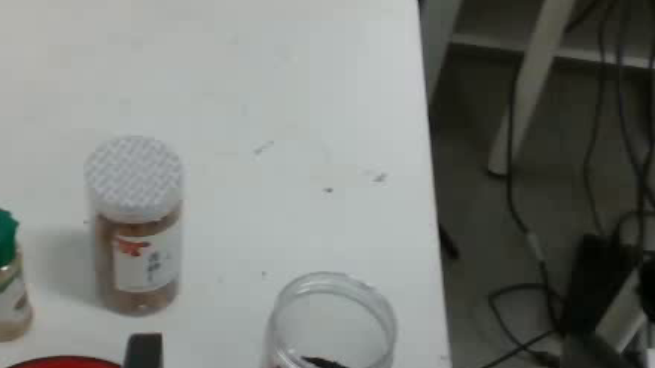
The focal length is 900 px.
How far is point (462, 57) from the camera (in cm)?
173.8
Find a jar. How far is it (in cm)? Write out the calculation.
Pixel: (133, 173)
Endpoints: (90, 225), (180, 225)
Size in the image = 180 - 90 = 90 px
True size ≈ 6.0 cm
Depth = focal length × true size / size in the image = 900 × 6.0 / 90 = 60.0 cm
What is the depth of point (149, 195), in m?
0.563
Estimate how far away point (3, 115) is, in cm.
77.4
